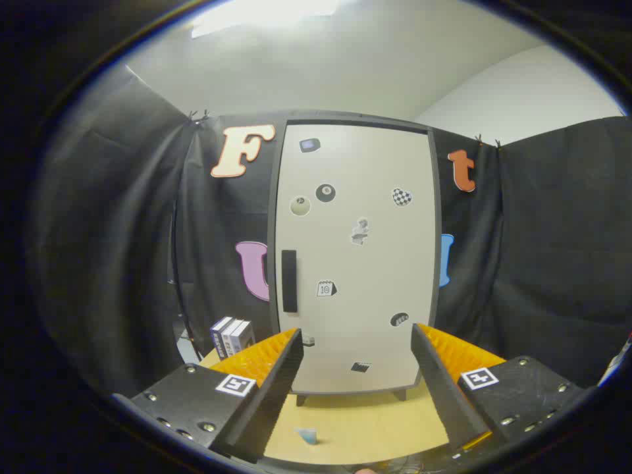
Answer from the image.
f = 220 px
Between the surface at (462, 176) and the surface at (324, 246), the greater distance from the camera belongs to the surface at (462, 176).
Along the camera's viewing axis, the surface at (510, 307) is 68.5 cm out.
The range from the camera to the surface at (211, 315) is 86.6 cm.
